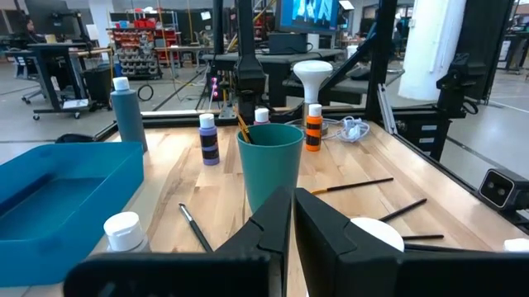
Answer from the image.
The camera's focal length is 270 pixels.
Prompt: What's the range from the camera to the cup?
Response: 31.4 cm

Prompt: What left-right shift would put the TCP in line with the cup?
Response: Left 0.6 cm

